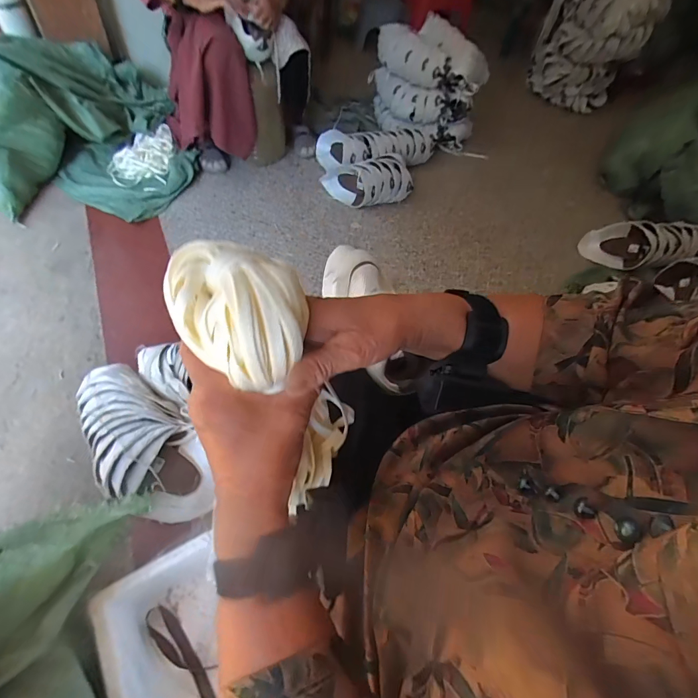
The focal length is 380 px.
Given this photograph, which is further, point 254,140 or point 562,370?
point 254,140

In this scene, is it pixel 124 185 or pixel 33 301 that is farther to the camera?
pixel 124 185

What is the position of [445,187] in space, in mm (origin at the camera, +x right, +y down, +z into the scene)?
(427, -722, 1717)

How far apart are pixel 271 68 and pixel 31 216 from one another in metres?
0.984

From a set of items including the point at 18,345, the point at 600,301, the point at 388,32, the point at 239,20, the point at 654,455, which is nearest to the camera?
the point at 654,455

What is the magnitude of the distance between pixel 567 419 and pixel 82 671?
2.154ft

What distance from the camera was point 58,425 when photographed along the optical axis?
0.876 meters

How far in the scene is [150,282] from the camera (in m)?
1.160

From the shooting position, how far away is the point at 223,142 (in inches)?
55.03

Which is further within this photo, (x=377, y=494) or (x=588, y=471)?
(x=377, y=494)

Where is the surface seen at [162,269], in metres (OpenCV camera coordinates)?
(-0.581, -0.248, 1.177)

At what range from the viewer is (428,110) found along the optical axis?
5.289 feet

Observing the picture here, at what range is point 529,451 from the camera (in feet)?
0.893

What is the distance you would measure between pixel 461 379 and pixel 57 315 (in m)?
1.180

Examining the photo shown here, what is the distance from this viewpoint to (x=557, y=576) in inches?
7.68

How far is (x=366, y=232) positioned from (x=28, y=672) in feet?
4.215

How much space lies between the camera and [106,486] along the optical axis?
721 millimetres

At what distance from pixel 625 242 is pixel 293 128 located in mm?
1337

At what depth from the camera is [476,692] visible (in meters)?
0.180

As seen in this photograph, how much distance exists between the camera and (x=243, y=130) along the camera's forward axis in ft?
4.609

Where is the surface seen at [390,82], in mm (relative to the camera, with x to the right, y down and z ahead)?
(180, -1156, 1662)

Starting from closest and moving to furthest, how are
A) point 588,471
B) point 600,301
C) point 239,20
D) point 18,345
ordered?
point 588,471 → point 600,301 → point 18,345 → point 239,20

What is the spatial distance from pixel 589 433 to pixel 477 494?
0.085 m
